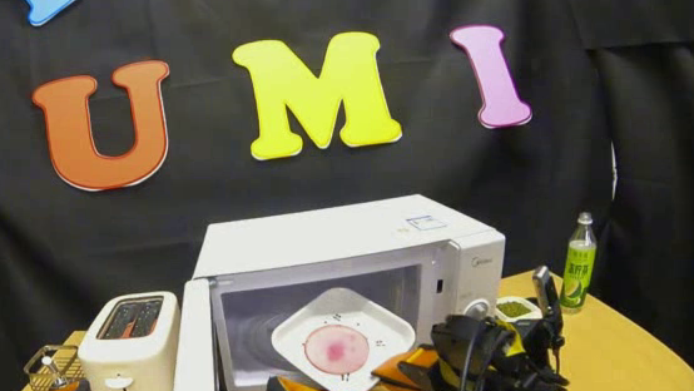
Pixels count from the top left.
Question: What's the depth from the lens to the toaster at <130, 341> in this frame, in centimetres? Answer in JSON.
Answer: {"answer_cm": 40.1}

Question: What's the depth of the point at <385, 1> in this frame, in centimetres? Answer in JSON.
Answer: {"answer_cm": 88.4}

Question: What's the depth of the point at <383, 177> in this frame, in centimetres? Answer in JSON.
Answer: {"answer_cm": 91.5}

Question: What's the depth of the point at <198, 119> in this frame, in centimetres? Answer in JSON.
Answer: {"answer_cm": 77.4}

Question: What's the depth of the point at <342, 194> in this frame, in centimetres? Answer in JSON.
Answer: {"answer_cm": 89.3}

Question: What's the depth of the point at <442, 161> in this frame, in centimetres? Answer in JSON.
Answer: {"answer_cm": 94.5}

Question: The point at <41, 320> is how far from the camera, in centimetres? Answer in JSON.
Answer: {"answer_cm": 67.8}

